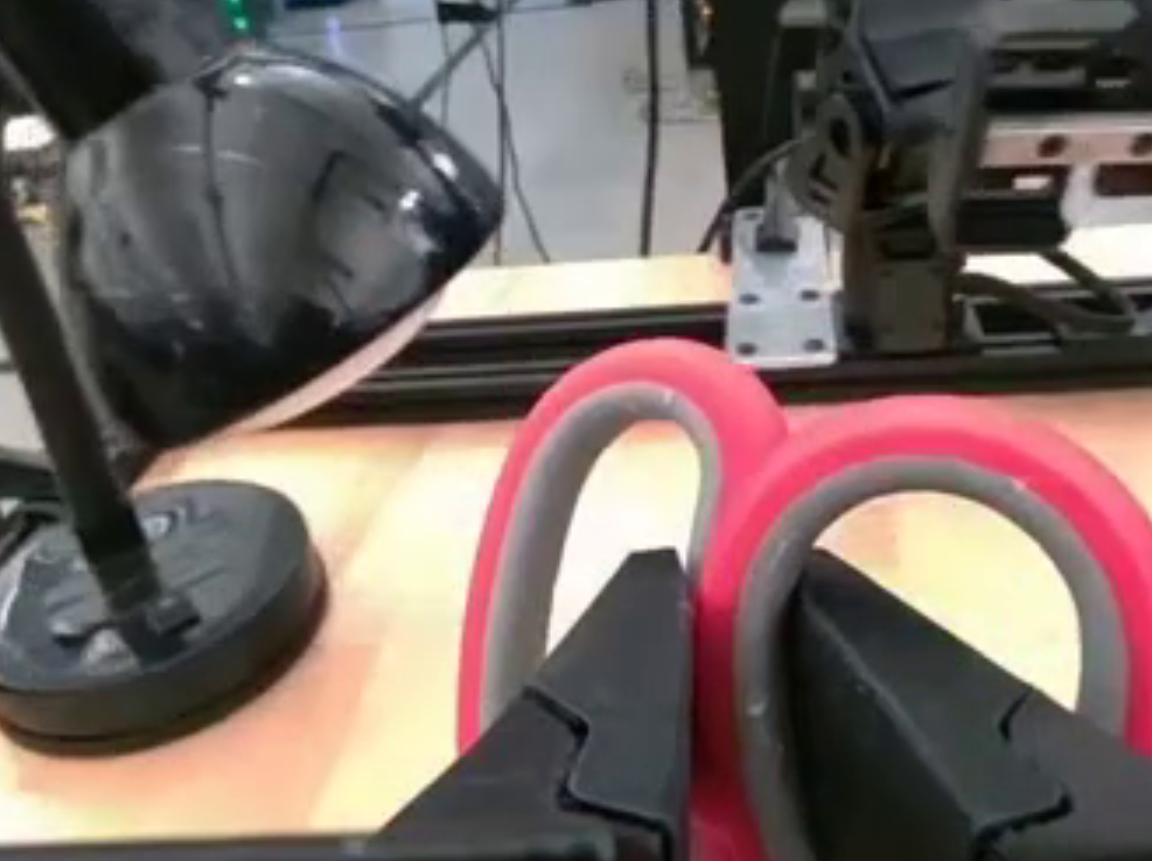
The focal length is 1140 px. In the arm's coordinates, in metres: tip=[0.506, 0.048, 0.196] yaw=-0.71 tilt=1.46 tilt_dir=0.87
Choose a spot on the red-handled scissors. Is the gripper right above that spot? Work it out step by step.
Red-handled scissors: pixel (786, 481)
Where the gripper would land: (734, 587)
Error right in the picture ≈ 0.005 m
Error up in the picture ≈ -0.010 m (measured parallel to the ground, though from here the point appears above the landing spot)
Picture right, in the arm's axes = (cos(yaw), sin(yaw)) = (cos(-0.71), sin(-0.71)) = (0.758, -0.652)
Picture up, in the arm's axes = (-sin(yaw), cos(yaw)) = (0.652, 0.758)
Move = error right × picture right + error up × picture up = 0.005 × (0.758, -0.652) + (-0.010) × (0.652, 0.758) = (-0.003, -0.011) m
New position = tip + move = (0.506, 0.048) + (-0.003, -0.011) = (0.503, 0.037) m
Length of the move = √((-0.003)² + (-0.011)²) = 0.011 m
Lined up (within 0.02 m)? 0.011 < 0.02, so yes
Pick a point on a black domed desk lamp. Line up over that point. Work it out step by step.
Black domed desk lamp: pixel (281, 208)
Where the gripper would land: (734, 587)
Error right in the picture ≈ -0.100 m
Error up in the picture ≈ 0.191 m
Picture right, in the arm's axes = (cos(yaw), sin(yaw)) = (cos(-0.71), sin(-0.71)) = (0.758, -0.652)
Picture up, in the arm's axes = (-sin(yaw), cos(yaw)) = (0.652, 0.758)
Move = error right × picture right + error up × picture up = -0.100 × (0.758, -0.652) + 0.191 × (0.652, 0.758) = (0.049, 0.210) m
New position = tip + move = (0.506, 0.048) + (0.049, 0.210) = (0.555, 0.258) m
Length of the move = √(0.049² + 0.210²) = 0.216 m
Lined up before moving (within 0.02 m)? 0.216 ≥ 0.02, so no
